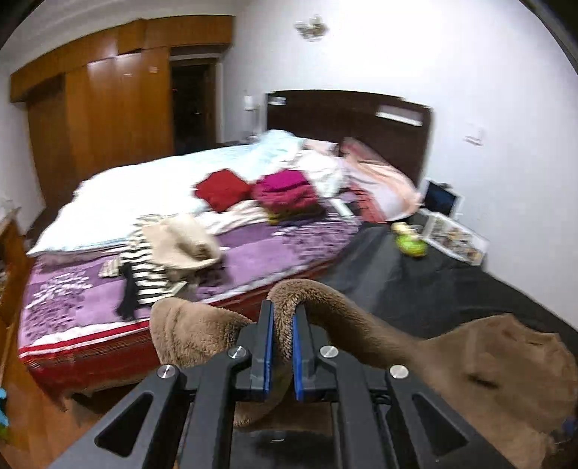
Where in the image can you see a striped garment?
(147, 270)

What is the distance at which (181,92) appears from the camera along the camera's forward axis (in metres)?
3.190

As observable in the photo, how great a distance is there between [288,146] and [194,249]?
40.84 inches

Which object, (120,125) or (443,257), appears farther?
(120,125)

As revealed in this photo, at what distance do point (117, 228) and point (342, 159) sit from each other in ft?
4.288

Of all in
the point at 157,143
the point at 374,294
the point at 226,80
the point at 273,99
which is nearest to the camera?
the point at 374,294

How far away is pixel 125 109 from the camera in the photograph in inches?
78.20

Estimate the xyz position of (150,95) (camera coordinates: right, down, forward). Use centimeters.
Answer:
(-167.8, -176.8, 212.5)

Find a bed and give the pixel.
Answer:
[79,303]

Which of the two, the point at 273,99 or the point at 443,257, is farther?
the point at 273,99

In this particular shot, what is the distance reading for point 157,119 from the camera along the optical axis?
2.349 meters

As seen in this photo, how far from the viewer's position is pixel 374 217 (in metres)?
1.036

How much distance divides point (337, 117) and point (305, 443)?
1665mm

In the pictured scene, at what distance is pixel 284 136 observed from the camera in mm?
1592

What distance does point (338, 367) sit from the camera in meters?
0.065

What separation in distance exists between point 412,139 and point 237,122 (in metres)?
2.512

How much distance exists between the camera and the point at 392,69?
39.96 inches

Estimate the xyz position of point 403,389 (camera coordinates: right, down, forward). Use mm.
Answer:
(35, 45, 52)

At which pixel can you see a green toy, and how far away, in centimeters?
(411, 244), 48.2 centimeters

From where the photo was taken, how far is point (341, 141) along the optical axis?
1.475 m
